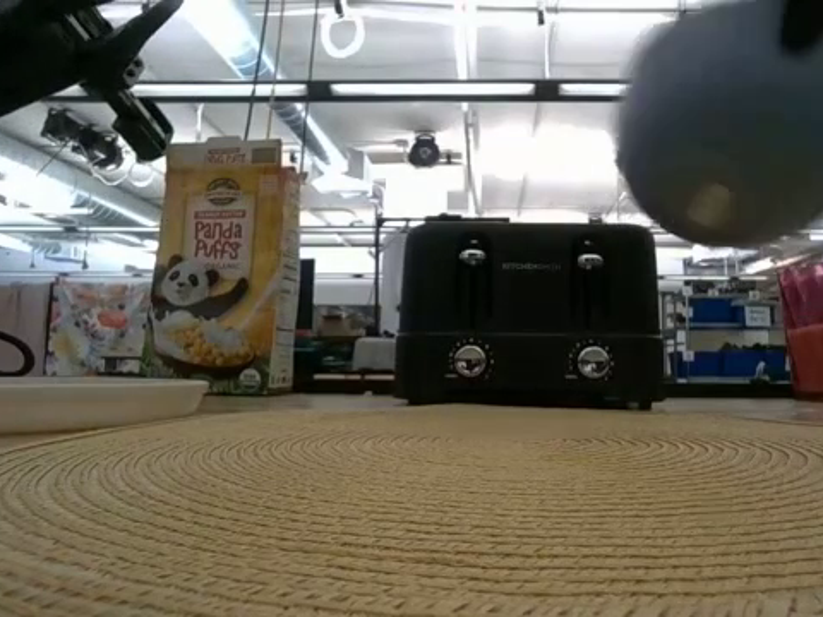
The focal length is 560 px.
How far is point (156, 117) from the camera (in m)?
0.456
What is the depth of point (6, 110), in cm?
38.0
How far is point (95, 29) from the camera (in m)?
0.438
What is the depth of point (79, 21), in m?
0.426
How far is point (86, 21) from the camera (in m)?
0.432
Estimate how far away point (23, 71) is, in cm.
36.9
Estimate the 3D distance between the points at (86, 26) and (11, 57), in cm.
8.7
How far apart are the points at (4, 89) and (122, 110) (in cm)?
6.8
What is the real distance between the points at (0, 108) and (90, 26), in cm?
10.3
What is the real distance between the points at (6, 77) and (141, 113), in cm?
7.9
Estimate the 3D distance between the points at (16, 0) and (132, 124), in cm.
9.2
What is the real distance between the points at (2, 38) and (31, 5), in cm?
2.8
